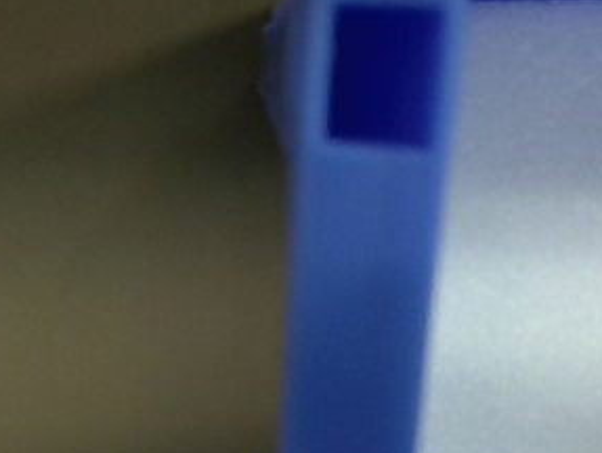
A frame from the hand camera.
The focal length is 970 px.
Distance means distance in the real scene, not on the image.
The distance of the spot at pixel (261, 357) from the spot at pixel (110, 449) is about 43 mm.
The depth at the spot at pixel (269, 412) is 224 mm.
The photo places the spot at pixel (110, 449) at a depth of 224 mm.
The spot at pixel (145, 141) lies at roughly 215 mm from the camera.
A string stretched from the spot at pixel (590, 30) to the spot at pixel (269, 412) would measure 107 mm.
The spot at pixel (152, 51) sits 213 mm from the camera.
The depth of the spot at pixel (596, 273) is 219 mm.
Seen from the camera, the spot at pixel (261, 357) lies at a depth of 222 mm.
